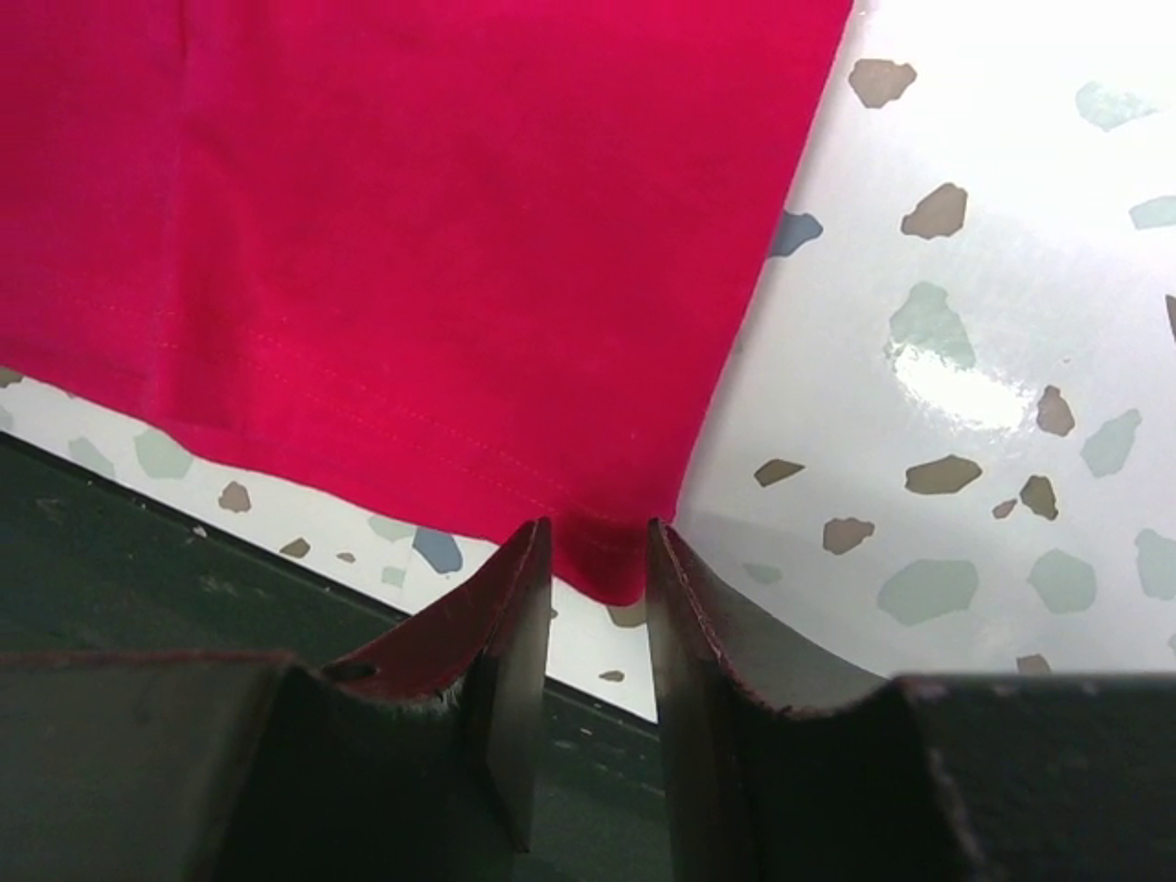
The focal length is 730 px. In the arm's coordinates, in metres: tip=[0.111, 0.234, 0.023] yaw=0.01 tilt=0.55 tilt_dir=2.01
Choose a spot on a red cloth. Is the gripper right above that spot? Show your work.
Red cloth: at (414, 258)
Going straight down, the gripper lands at: (609, 515)
Offset right in the picture ≈ -0.039 m
Offset up in the picture ≈ 0.054 m
Picture right, in the arm's axes = (cos(yaw), sin(yaw)) = (cos(0.01), sin(0.01)) = (1.000, 0.010)
Picture up, in the arm's axes = (-sin(yaw), cos(yaw)) = (-0.010, 1.000)
Move = offset right · picture right + offset up · picture up = -0.039 · (1.000, 0.010) + 0.054 · (-0.010, 1.000) = (-0.040, 0.054) m
Goal = tip + move = (0.111, 0.234) + (-0.040, 0.054) = (0.071, 0.288) m
Length of the move = √((-0.040)² + 0.054²) = 0.067 m
Lined up (within 0.02 m)? 0.067 ≥ 0.02, so no
